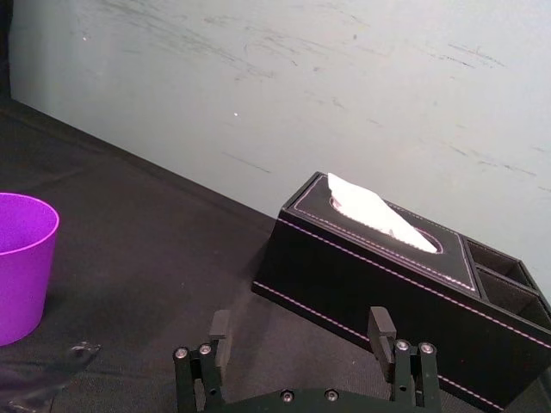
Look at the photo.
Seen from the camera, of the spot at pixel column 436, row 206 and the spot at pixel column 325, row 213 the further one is the spot at pixel column 436, row 206.
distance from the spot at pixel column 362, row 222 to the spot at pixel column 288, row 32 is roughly 45.3 cm
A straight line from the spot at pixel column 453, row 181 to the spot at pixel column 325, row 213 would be 41.3 cm long.
